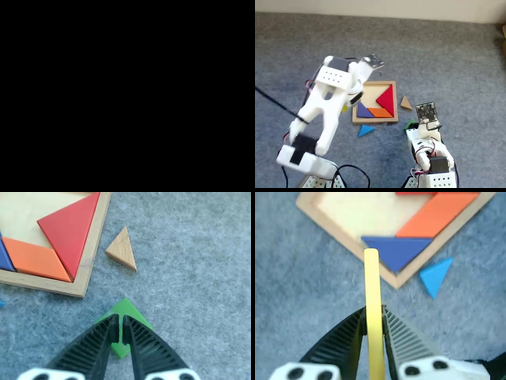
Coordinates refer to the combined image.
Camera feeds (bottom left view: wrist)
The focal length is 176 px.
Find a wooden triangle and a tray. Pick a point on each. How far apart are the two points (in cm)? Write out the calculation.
Wooden triangle: pixel (122, 250), depth: about 16.1 cm
Tray: pixel (90, 265), depth: about 15.7 cm
Offset in the image plane: about 3.1 cm
Depth offset = 16.1 - 15.7 = 0.4 cm
Total distance = sqrt(offset in the image plane^2 + depth offset^2) = sqrt(3.1^2 + 0.4^2) = 3.1 cm
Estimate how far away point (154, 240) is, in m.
0.18
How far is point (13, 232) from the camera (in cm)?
16.6
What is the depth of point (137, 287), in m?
0.16
